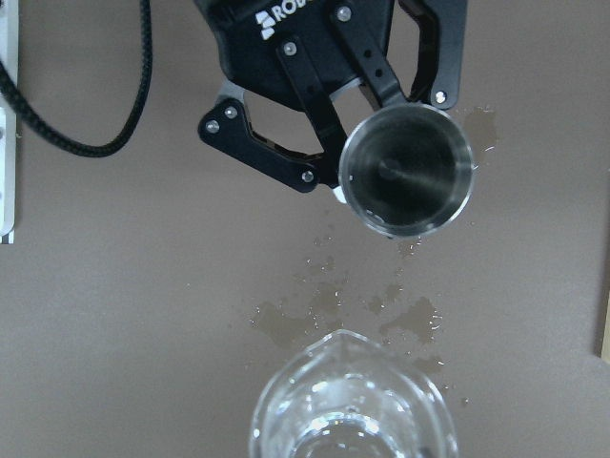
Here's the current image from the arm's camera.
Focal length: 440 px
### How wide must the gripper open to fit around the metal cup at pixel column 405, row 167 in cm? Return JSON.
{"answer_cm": 4.7}

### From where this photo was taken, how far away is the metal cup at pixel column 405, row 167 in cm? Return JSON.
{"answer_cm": 18.4}

